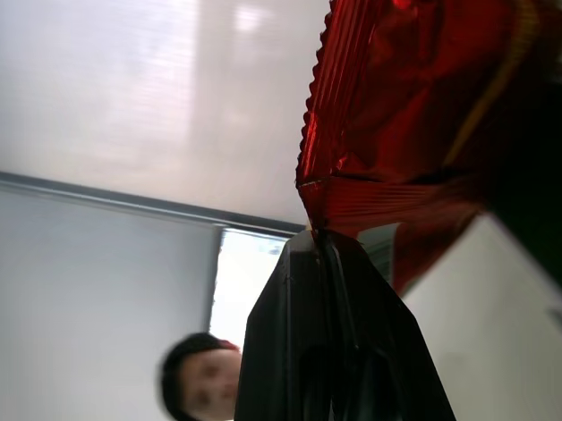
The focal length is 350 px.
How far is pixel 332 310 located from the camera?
0.221 ft

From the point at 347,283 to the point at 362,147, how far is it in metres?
0.040

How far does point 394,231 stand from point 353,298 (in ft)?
0.195

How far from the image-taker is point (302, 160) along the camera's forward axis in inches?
3.26

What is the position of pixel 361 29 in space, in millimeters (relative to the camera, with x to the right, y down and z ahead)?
(17, -38, 73)

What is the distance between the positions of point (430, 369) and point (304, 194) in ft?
0.146

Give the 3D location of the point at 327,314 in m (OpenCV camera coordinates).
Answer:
(0.009, 0.020, 0.067)

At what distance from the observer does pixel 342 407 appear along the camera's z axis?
6.1cm

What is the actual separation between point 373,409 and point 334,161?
0.172 feet

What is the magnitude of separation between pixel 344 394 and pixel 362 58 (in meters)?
0.067

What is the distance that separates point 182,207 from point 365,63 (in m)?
0.841

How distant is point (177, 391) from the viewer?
0.811 metres

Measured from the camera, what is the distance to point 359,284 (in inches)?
2.76

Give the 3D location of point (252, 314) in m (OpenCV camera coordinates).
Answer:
(-0.005, 0.020, 0.068)

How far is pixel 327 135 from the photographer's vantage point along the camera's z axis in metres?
0.081

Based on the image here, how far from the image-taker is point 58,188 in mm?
814

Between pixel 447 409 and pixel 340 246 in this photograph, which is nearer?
pixel 447 409

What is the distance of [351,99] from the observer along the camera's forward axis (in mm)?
79

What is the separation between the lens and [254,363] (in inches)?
2.35
